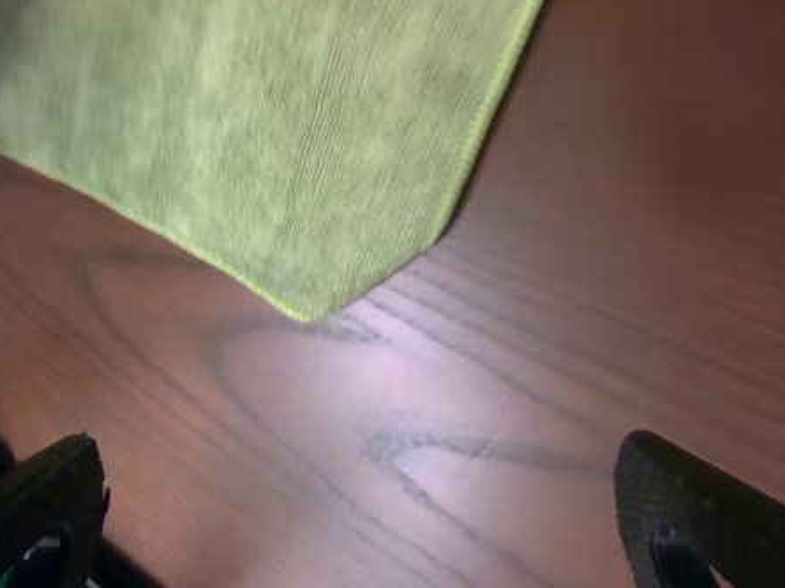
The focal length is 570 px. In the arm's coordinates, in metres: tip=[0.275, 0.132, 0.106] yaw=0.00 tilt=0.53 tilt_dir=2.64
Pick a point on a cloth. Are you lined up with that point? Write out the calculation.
Cloth: at (253, 92)
Where the gripper would land: (513, 312)
Error right in the image ≈ -0.110 m
Error up in the image ≈ 0.080 m
Image right, in the arm's axes = (cos(yaw), sin(yaw)) = (cos(0.00), sin(0.00)) = (1.000, 0.000)
Image up, in the arm's axes = (-sin(yaw), cos(yaw)) = (0.000, 1.000)
Move = error right × image right + error up × image up = -0.110 × (1.000, 0.000) + 0.080 × (0.000, 1.000) = (-0.110, 0.080) m
Target = tip + move = (0.275, 0.132) + (-0.110, 0.080) = (0.165, 0.212) m
Distance to move = √((-0.110)² + 0.080²) = 0.136 m
Lined up (within 0.02 m)? 0.136 ≥ 0.02, so no
